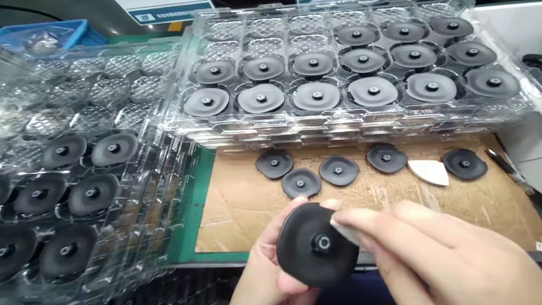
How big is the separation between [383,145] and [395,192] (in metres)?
0.099

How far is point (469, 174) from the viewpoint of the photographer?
310 mm

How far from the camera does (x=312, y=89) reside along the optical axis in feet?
0.899

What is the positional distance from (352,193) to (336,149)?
0.325ft

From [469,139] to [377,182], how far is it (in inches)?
7.69

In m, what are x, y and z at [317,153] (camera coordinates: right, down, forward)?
(0.084, 0.002, 0.388)

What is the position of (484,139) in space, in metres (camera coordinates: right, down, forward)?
(0.371, -0.026, 0.328)

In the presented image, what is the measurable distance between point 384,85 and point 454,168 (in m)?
0.218

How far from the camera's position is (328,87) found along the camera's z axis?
268mm

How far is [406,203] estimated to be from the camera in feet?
0.420

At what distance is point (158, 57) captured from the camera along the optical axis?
0.405 metres

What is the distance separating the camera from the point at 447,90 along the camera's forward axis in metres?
0.232

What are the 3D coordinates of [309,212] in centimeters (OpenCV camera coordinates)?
(3.0, 5.8, 17.0)

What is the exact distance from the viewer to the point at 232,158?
420mm

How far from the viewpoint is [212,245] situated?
37.7 cm

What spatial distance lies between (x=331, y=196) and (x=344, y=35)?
0.344 m

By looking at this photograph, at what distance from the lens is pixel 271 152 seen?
0.392 metres

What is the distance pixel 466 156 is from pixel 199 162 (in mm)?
463
